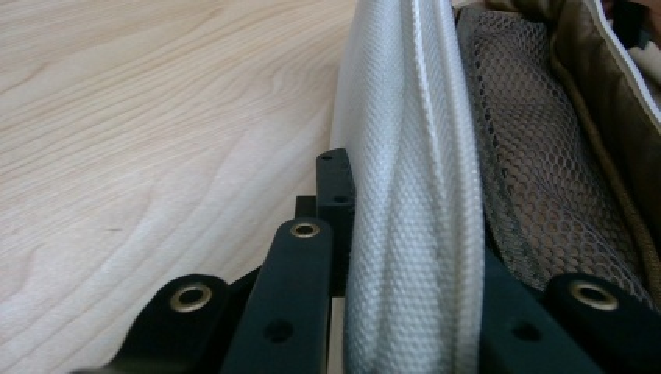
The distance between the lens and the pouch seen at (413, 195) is 0.076 meters.
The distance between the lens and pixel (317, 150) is 0.199 meters.
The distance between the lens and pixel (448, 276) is 0.066 meters.
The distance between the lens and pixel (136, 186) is 0.163 meters.
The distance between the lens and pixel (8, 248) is 0.138 meters.
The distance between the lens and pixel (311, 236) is 0.077 meters.
